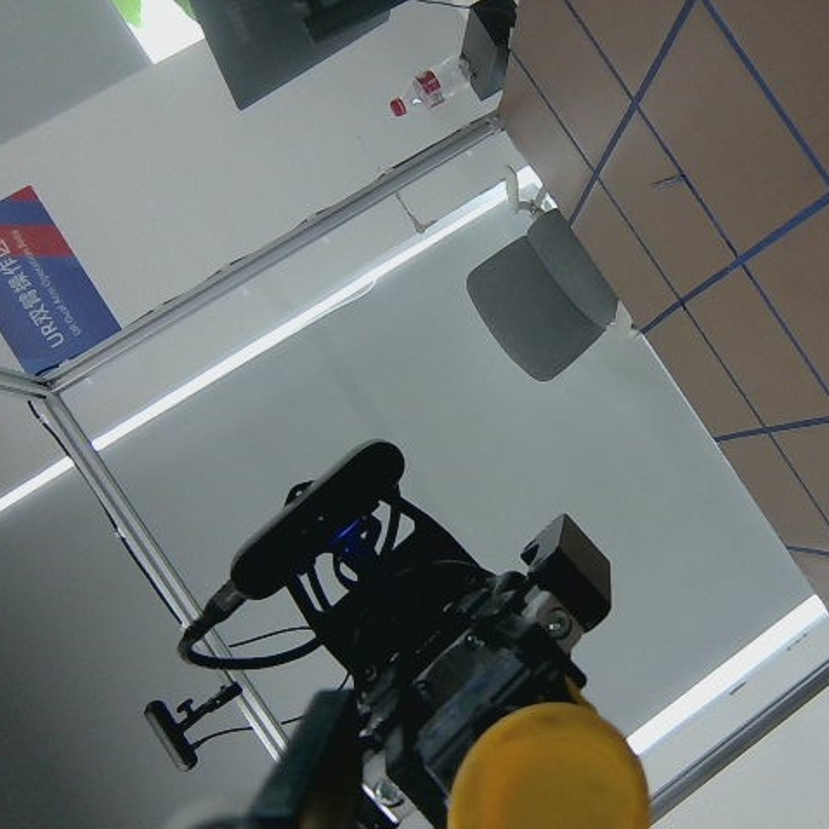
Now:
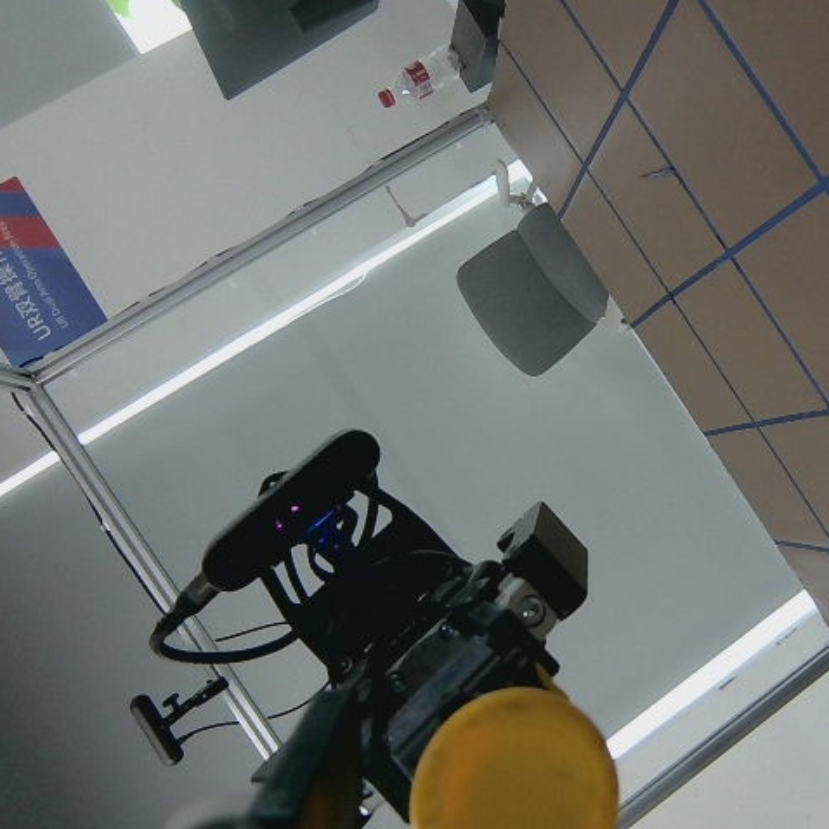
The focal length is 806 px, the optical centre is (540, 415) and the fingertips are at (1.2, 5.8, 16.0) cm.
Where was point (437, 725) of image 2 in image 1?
[472, 739]
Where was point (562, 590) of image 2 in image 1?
[588, 603]
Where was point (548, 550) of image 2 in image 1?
[574, 564]
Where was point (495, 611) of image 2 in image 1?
[523, 624]
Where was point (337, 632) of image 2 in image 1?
[362, 641]
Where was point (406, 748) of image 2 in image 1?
[439, 759]
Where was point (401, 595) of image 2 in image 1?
[427, 606]
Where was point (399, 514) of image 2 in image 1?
[422, 523]
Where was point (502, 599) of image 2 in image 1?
[529, 611]
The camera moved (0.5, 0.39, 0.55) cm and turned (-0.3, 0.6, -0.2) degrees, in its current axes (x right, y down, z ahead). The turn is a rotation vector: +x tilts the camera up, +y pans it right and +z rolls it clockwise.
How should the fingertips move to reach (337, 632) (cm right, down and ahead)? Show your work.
Match in image 1: (362, 641)
Lens distortion: small
With the camera's turn undone = (362, 641) rotated by (0.3, -0.6, 0.2) degrees = (353, 636)
Parallax in x = 353 − 337 = 16 px
Pixels from centre = 353 − 540 = -187 px
Depth = (focal length × move right − pixels from centre × move ahead) ÷ parallax = (806 × 0.5 − (-187) × 0.55) ÷ 16 = (403 − (-102.85)) ÷ 16 = 505.85 ÷ 16 = 31.6 cm
Right of the camera = (x − centre x) × depth ÷ focal length = (337 − 540) × 31.6 ÷ 806 = -8.0 cm
Down from the camera = (y − centre y) × depth ÷ focal length = (632 − 415) × 31.6 ÷ 806 = 8.5 cm
From the fingertips = (right, down, depth) − fingertips = (-8.0, 8.5, 31.6) − (1.2, 5.8, 16.0) = (-9.2, 2.7, 15.6) cm
Between the fingers? no
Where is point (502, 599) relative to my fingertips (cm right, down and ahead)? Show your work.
Match in image 1: (529, 611)
Lens distortion: small
With the camera's turn undone = (529, 611) rotated by (0.3, -0.6, 0.2) degrees = (520, 607)
Parallax in x = 520 − 502 = 18 px
Pixels from centre = 520 − 540 = -20 px
Depth = (focal length × move right − pixels from centre × move ahead) ÷ parallax = (806 × 0.5 − (-20) × 0.55) ÷ 18 = (403 − (-11)) ÷ 18 = 414 ÷ 18 = 23.0 cm
Right of the camera = (x − centre x) × depth ÷ focal length = (502 − 540) × 23.0 ÷ 806 = -1.1 cm
Down from the camera = (y − centre y) × depth ÷ focal length = (599 − 415) × 23.0 ÷ 806 = 5.3 cm
From the fingertips = (right, down, depth) − fingertips = (-1.1, 5.3, 23.0) − (1.2, 5.8, 16.0) = (-2.3, -0.5, 7.0) cm
Between the fingers? no
